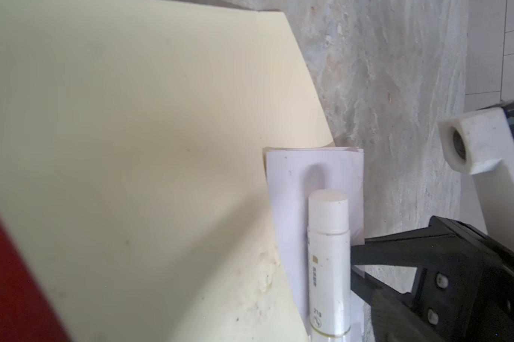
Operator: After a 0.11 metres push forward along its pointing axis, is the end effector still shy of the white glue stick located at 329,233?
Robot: No
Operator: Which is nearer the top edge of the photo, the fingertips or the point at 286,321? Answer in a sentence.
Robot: The fingertips are nearer the top of the photo than the point at 286,321.
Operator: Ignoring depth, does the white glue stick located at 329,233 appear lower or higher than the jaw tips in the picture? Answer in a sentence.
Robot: The white glue stick located at 329,233 is higher in the picture.
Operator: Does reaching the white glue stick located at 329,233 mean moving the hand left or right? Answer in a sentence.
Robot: Relative to the end effector, the white glue stick located at 329,233 falls on the right.
